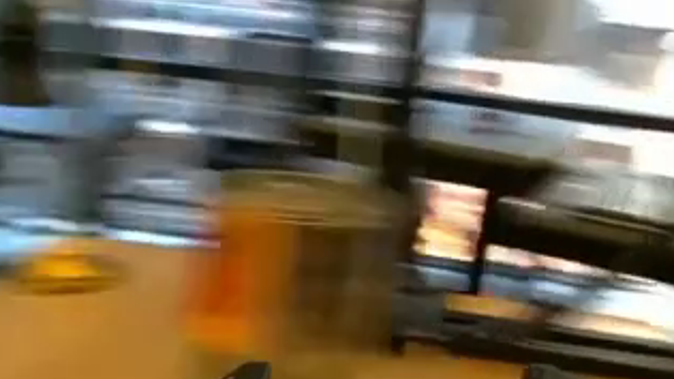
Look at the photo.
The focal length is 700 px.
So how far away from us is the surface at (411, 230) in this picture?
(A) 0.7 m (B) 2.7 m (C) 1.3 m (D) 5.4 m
A

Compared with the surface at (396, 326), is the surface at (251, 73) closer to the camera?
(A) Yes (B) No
B

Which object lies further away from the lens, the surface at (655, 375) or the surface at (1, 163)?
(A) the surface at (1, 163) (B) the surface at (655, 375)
A

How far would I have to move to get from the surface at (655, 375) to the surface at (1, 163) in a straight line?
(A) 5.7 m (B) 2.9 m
B

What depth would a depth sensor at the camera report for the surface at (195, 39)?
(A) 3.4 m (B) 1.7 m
A

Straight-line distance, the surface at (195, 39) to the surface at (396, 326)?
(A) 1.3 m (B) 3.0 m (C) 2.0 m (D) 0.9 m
B

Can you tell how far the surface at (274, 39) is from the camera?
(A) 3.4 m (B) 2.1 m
A

